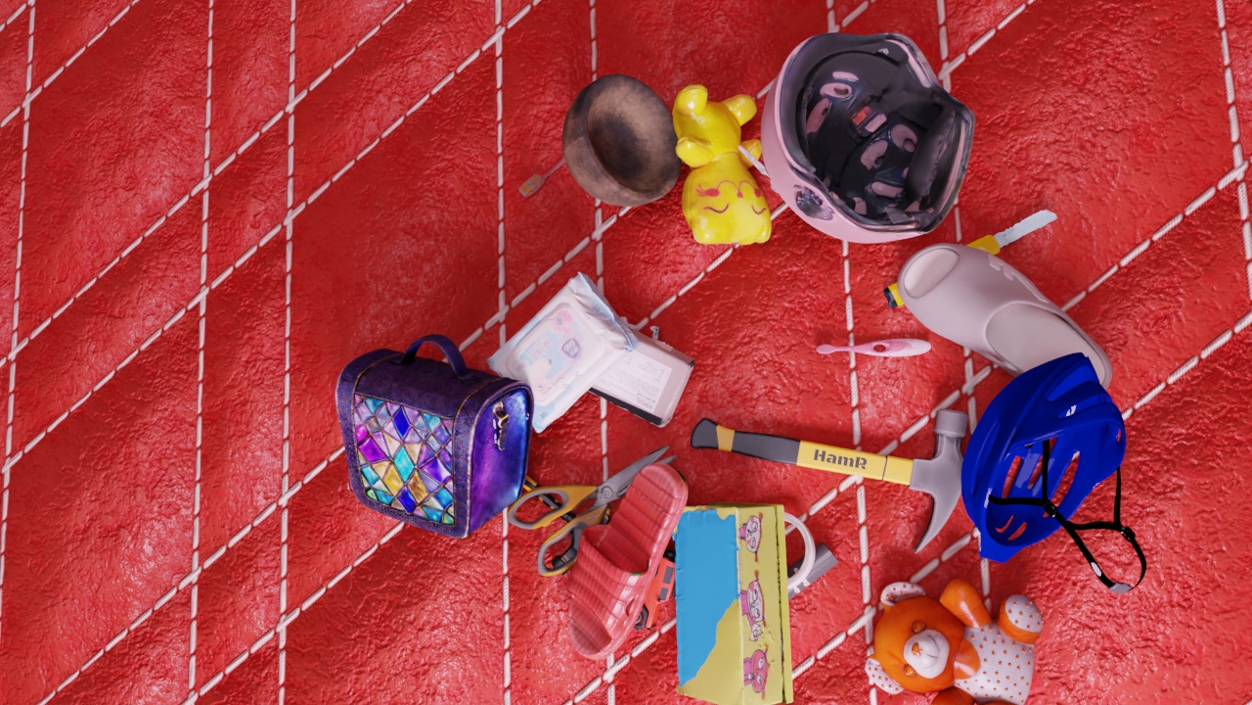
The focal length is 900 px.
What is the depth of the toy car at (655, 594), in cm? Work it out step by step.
Opposite edges: (672, 547), (639, 631)
Actual size parallel to the image plane ≈ 10.9 cm
Size in the image = √((672 - 639)² + (631 - 547)²) = 90 px
Depth = focal length · actual size / size in the image = 900 · 10.9 / 90 = 109.0 cm
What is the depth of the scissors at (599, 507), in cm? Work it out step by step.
Opposite edges: (666, 446), (543, 576)
Actual size parallel to the image plane ≈ 22.1 cm
Size in the image = √((666 - 543)² + (576 - 446)²) = 179 px
Depth = focal length · actual size / size in the image = 900 · 22.1 / 179 = 111.1 cm
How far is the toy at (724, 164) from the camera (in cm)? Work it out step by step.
Opposite edges: (702, 84), (719, 244)
Actual size parallel to the image plane ≈ 19.7 cm
Size in the image = √((719 - 702)² + (244 - 84)²) = 161 px
Depth = focal length · actual size / size in the image = 900 · 19.7 / 161 = 110.1 cm
